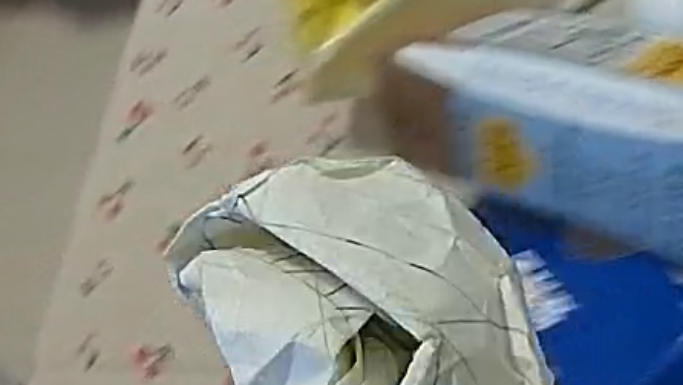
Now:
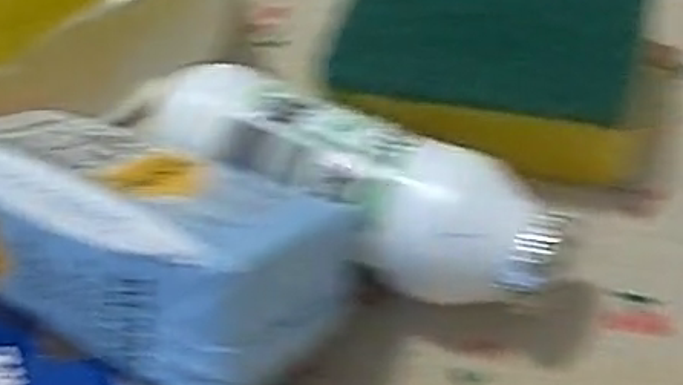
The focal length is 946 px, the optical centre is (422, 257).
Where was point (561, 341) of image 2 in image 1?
out of view
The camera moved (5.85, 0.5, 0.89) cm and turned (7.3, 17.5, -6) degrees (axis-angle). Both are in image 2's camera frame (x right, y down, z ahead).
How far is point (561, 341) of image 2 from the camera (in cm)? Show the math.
In image 1: out of view, so can't triangulate
Depth by eye ~ 23.2 cm
